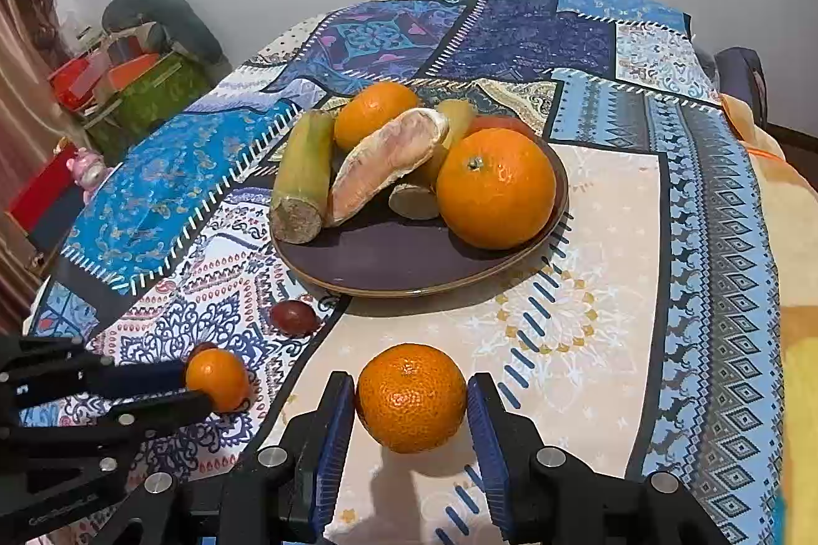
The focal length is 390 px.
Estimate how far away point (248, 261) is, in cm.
25.2
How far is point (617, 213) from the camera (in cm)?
20.9
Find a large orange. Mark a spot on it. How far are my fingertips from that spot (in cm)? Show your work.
Where the fingertips would meet: pixel (410, 398), depth ≈ 12.9 cm
Large orange: pixel (496, 186), depth ≈ 16.9 cm
Ahead = object depth - fingertip depth = 16.9 - 12.9 = 4.0 cm
Right of the fingertips ≈ 4.0 cm
Down from the fingertips ≈ -8.4 cm
Total distance = √(ahead² + right² + down²) = √(4.0² + 4.0² + (-8.4)²) = 10.1 cm
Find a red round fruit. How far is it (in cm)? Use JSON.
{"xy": [295, 318], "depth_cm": 20.3}
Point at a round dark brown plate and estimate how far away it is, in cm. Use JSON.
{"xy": [381, 253], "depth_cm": 22.4}
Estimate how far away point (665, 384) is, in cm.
14.8
